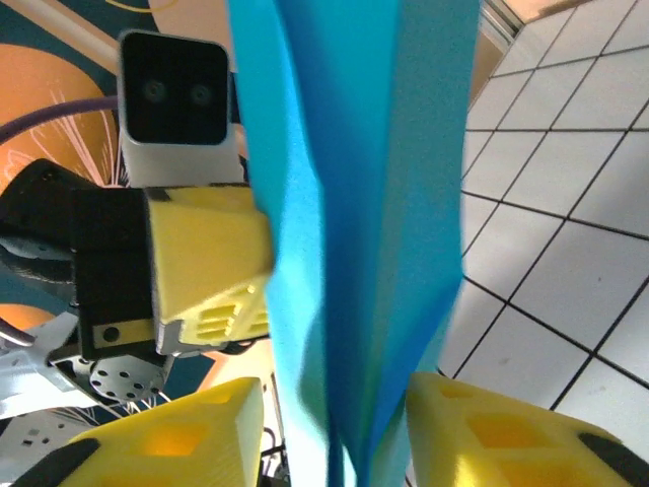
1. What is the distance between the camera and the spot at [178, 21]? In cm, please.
The spot at [178, 21] sits about 59.6 centimetres away.
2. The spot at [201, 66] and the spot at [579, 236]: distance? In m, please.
That's roughly 0.357 metres.
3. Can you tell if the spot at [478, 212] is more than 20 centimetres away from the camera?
yep
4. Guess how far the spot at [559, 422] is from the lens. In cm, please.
That's 6.6 centimetres.
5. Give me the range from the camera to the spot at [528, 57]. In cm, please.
58.5 centimetres, roughly.
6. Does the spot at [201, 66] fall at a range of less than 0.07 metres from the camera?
nope
